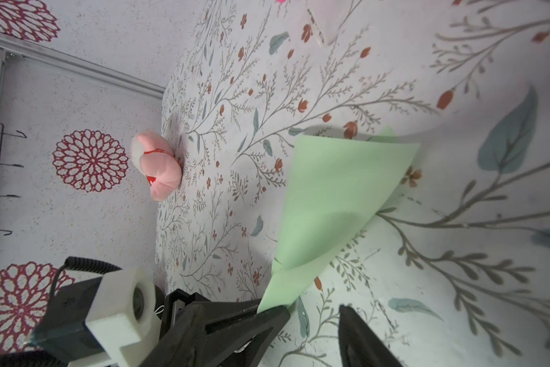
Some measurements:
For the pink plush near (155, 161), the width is 6.6 centimetres.
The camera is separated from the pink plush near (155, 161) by 41.4 centimetres.
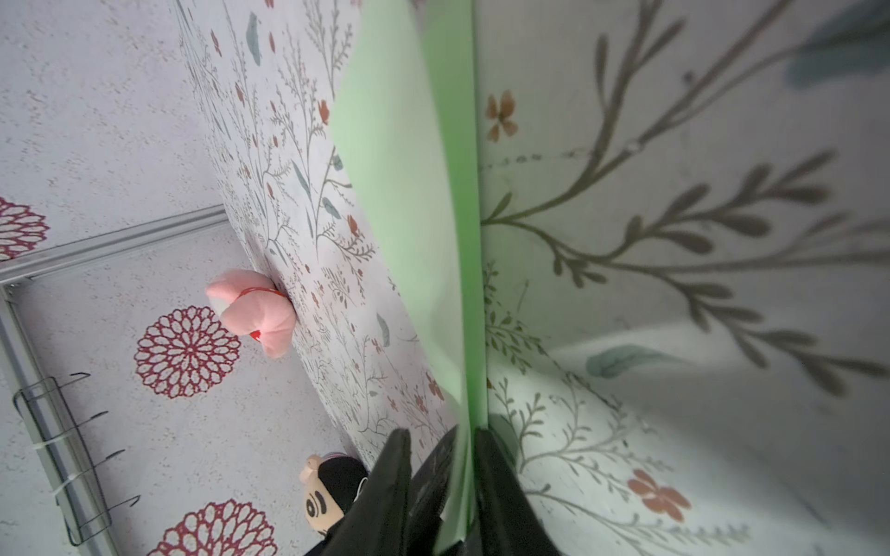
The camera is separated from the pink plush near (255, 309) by 39.9 centimetres.
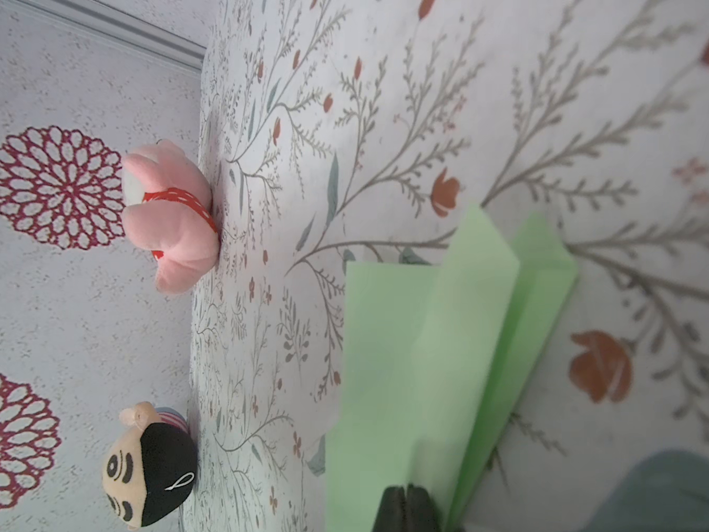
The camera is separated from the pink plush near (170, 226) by 32.9 centimetres.
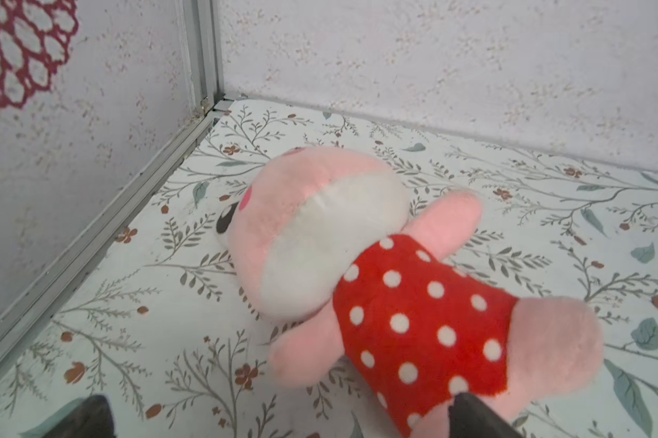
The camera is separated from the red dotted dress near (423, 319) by 15.9 centimetres.
